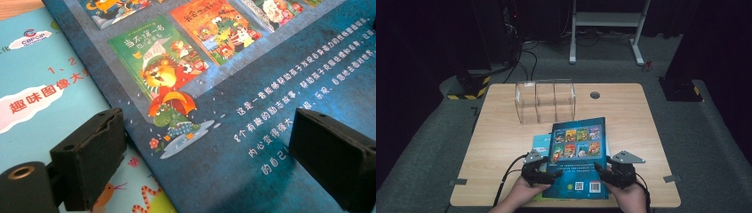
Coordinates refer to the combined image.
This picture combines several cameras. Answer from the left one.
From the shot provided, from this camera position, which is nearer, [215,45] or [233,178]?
[233,178]

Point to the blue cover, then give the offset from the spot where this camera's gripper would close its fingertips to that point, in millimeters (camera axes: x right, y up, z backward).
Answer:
[248, 146], offset (18, -12, 23)

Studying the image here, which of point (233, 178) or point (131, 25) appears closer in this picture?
point (233, 178)

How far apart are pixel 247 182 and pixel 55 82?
0.115m

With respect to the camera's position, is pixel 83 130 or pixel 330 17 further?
pixel 330 17

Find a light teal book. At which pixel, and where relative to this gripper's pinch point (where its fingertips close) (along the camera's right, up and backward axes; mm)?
(48, 88), offset (-89, 17, 6)

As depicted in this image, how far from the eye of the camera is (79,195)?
0.188 feet

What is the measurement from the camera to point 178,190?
0.264ft

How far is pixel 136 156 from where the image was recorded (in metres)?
0.089

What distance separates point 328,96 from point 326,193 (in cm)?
5.0

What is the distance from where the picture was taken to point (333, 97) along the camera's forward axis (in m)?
0.102

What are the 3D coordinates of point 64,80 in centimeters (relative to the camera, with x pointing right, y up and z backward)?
(-7.1, 1.5, -11.0)

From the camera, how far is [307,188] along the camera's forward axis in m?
0.084

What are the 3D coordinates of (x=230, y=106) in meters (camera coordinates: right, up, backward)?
(0.021, 0.000, -0.097)

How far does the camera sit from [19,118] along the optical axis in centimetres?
9.7

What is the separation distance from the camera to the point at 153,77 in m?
0.100

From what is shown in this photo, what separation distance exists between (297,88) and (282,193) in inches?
2.15

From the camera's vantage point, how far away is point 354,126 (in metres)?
0.096
